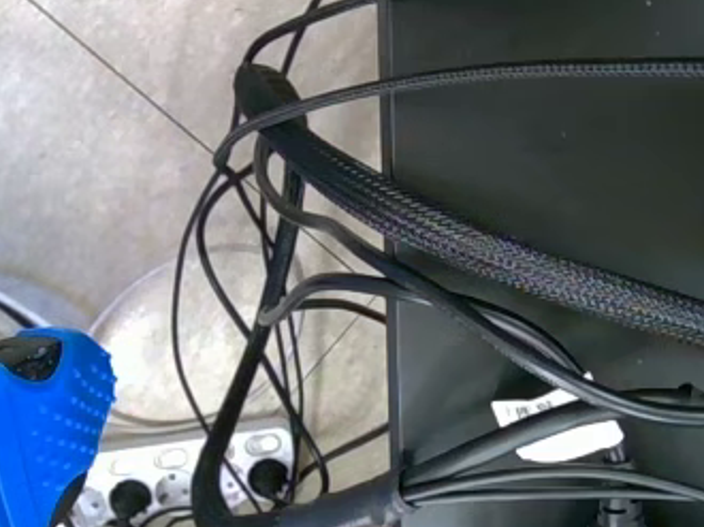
Q: Hey, which is nearer the camera, the spot at 519,105 or the spot at 114,176?
A: the spot at 519,105
Q: Is the spot at 581,137 nearer the camera than the spot at 350,129, or is it the reverse?
A: the spot at 581,137
Q: Depth reading at the spot at 412,325? [centimetres]
A: roughly 29.6 cm
